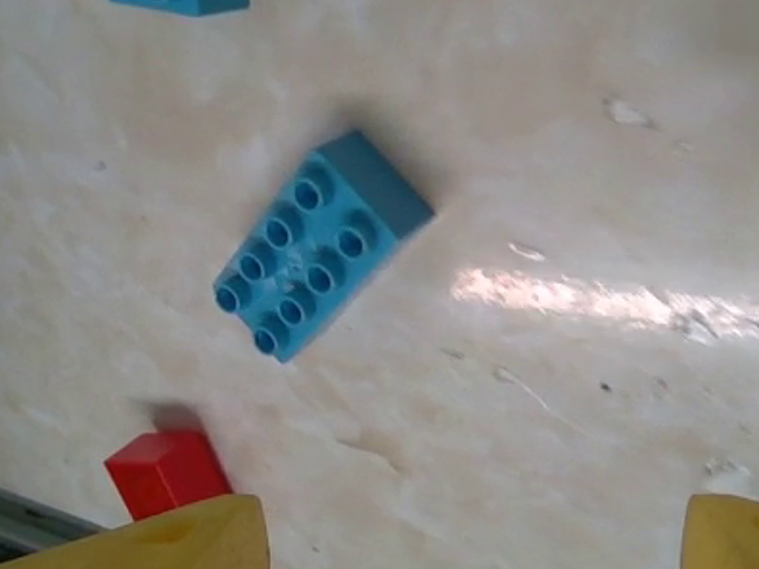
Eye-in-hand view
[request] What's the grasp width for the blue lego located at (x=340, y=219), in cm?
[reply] 3.1 cm.
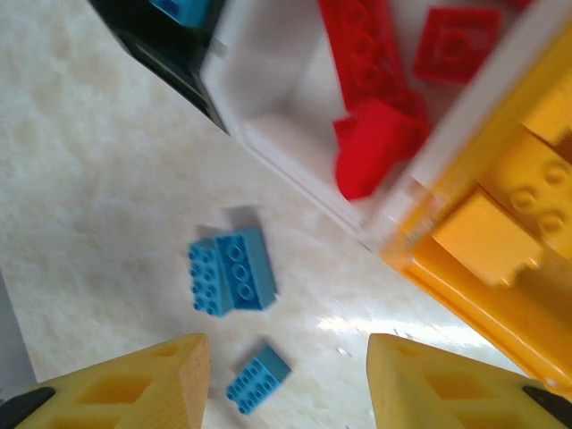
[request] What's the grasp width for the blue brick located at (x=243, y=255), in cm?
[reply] 3.8 cm.
